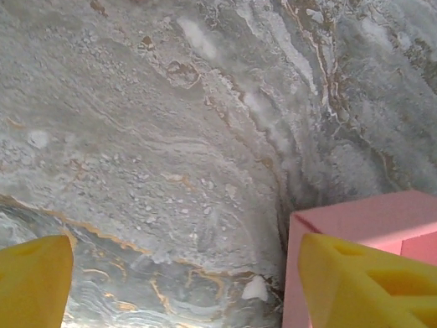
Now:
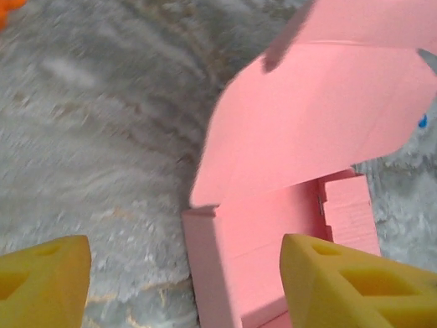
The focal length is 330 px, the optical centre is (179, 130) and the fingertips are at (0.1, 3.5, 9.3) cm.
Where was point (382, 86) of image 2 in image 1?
out of view
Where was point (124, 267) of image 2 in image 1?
[169, 232]
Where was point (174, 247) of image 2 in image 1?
[220, 238]
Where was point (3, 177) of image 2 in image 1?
[107, 103]
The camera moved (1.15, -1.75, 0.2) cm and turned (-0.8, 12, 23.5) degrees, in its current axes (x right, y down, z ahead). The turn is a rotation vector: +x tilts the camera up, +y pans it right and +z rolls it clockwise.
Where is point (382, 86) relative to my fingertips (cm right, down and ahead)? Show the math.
Match in image 1: out of view, so can't triangulate
Depth by eye ≈ 21.7 cm
Right of the camera ≈ 13.5 cm
Down from the camera ≈ -2.9 cm
From the fingertips = (right, down, depth) - fingertips = (13.5, -2.9, 21.7) - (0.1, 3.5, 9.3) = (13.4, -6.4, 12.4) cm
If I closed now, would that point be between the fingertips? no
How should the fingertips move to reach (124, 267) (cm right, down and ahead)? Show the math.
Match in image 1: (169, 232)
Lens distortion: small
Without the rotation = (169, 232) rotated by (0.8, -12, -23.5) degrees = (142, 238)
Parallax in y = 238 - 267 = -29 px
Pixels from centre = 238 - 130 = 108 px
Depth = (focal length * move down - pixels from centre * move ahead) / parallax = (330 * (-1.75) - 108 * 0.2) / (-29) = (-577.5 - 21.6) / (-29) = -599.1 / (-29) = 20.7 cm
Right of the camera = (x - centre x) * depth / focal length = (124 - 179) * 20.7 / 330 = -3.5 cm
Down from the camera = (y - centre y) * depth / focal length = (267 - 130) * 20.7 / 330 = 8.6 cm
From the fingertips = (right, down, depth) - fingertips = (-3.5, 8.6, 20.7) - (0.1, 3.5, 9.3) = (-3.6, 5.1, 11.4) cm
If I closed now, would that point be between the fingertips? no
